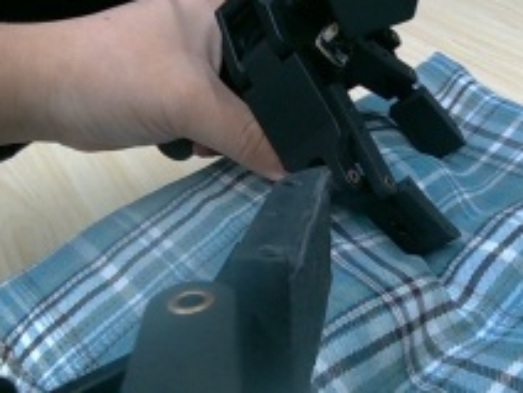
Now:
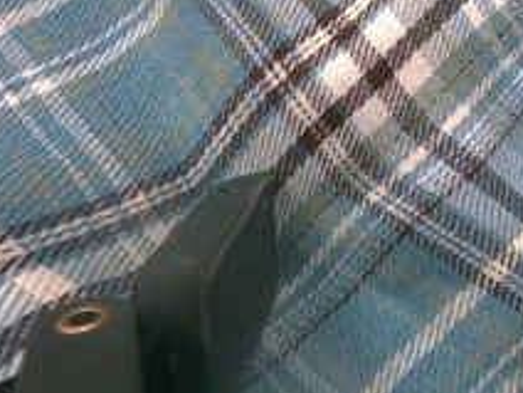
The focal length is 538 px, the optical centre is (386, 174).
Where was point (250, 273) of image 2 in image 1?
on the gripper
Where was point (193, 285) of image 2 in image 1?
on the gripper
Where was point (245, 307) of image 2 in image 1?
on the gripper
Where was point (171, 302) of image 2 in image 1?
on the gripper
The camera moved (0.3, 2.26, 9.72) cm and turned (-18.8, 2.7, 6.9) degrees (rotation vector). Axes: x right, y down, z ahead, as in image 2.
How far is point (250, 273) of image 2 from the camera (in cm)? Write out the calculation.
Match in image 1: it moves with the camera, so can't triangulate
Depth by eye ≈ 7.3 cm
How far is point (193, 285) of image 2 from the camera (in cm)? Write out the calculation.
Match in image 1: it moves with the camera, so can't triangulate
Depth by eye ≈ 6.0 cm
